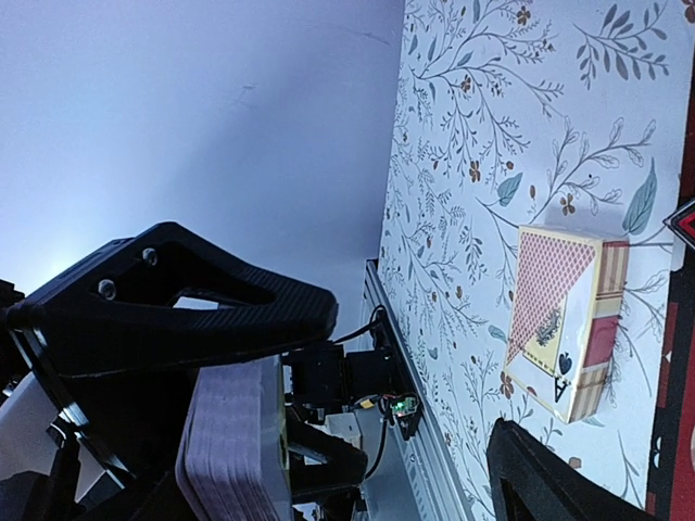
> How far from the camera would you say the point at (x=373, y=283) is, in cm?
That's 62.6cm.
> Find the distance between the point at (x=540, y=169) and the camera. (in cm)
Its depth is about 19.6cm.
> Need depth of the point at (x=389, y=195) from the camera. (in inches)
Its depth is about 20.2in.
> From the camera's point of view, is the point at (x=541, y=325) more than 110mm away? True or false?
True.
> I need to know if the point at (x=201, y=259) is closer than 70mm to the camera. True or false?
False.
